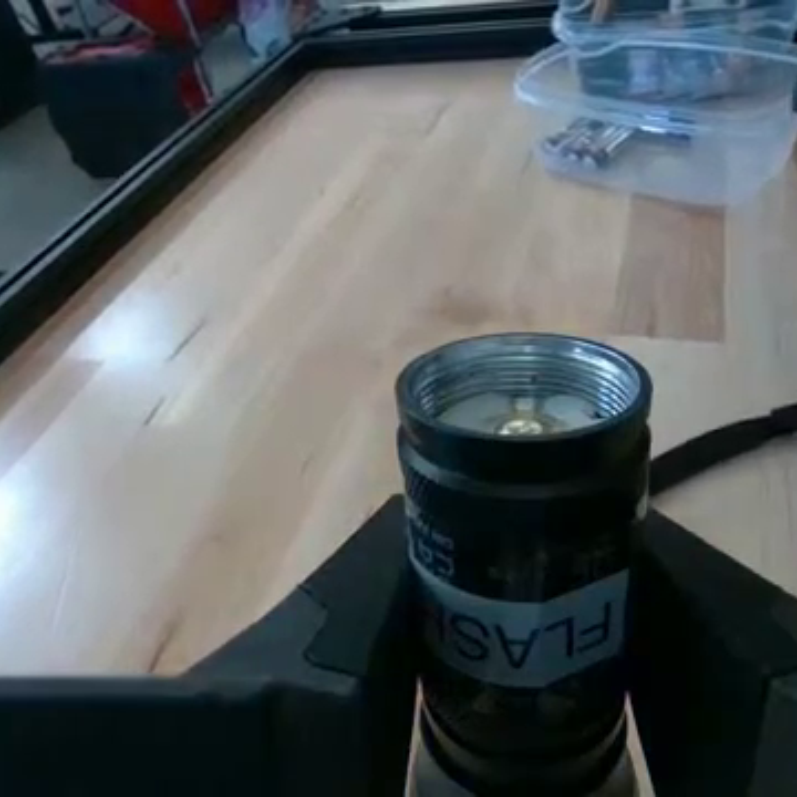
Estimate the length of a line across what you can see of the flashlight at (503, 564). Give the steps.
True span ≈ 2.4 cm
Opposite edges: (410, 564), (632, 564)
Span in the image = 632 - 410 = 222 px
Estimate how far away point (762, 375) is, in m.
0.262
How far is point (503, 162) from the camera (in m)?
0.407
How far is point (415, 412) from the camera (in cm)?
7.3
